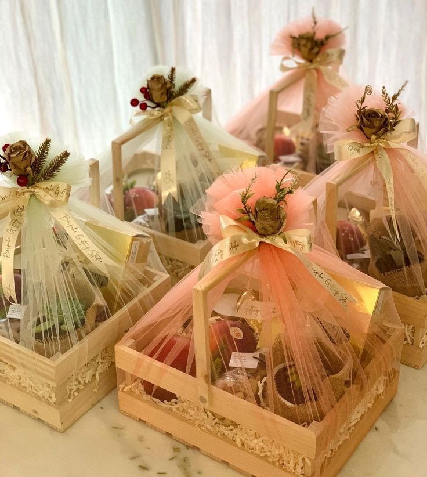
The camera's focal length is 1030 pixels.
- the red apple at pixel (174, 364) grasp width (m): 0.08
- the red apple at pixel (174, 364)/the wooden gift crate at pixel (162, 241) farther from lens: wooden gift crate
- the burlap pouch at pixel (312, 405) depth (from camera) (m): 1.17
